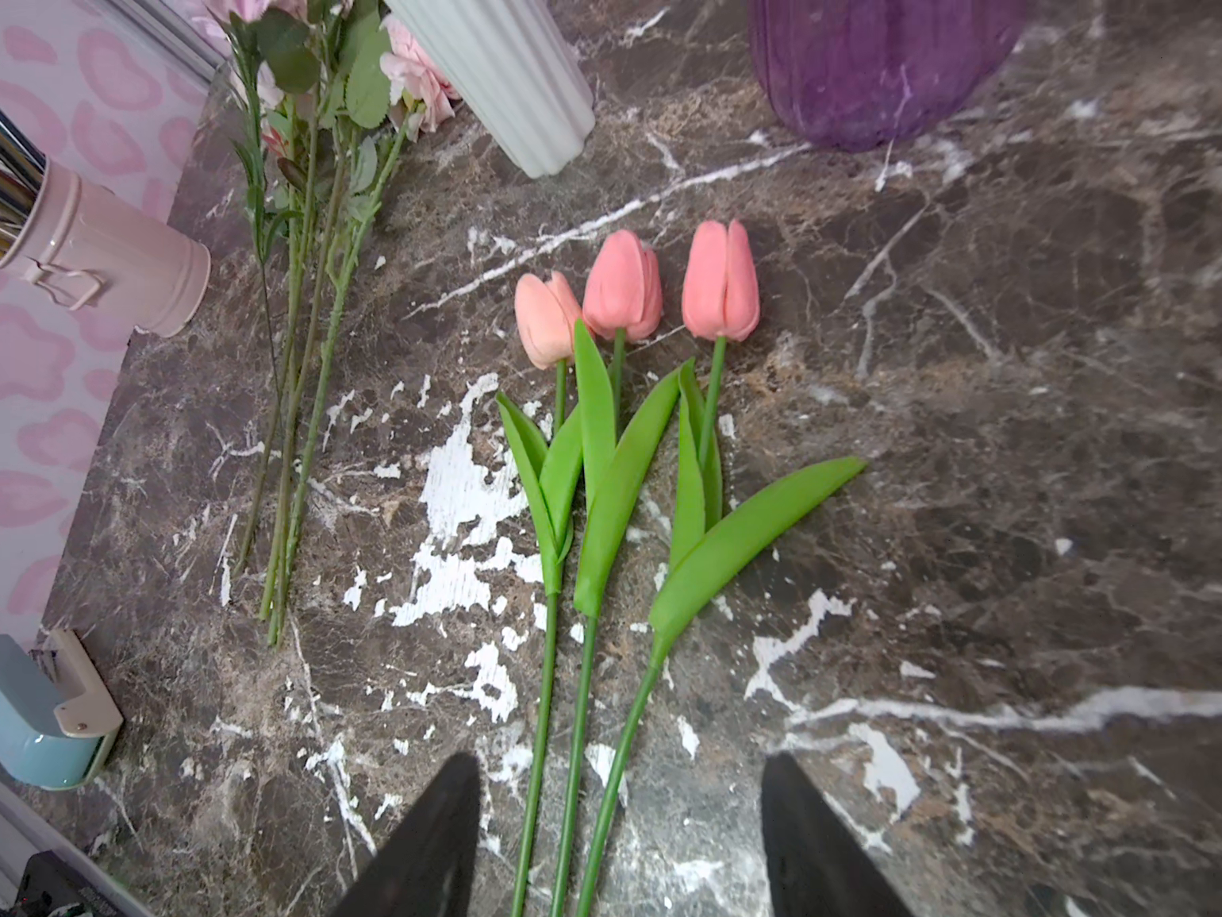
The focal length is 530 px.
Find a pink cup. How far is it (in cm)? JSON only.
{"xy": [109, 260], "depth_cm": 43.2}
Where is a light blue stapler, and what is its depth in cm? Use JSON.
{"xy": [45, 722], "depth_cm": 36.6}
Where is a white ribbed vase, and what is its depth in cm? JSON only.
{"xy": [501, 51], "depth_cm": 25.6}
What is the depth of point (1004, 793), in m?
0.167
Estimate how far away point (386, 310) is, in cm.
36.3
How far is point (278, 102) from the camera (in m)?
0.395
